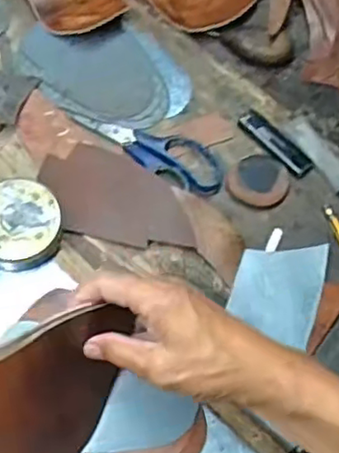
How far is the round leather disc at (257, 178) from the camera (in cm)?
59.0
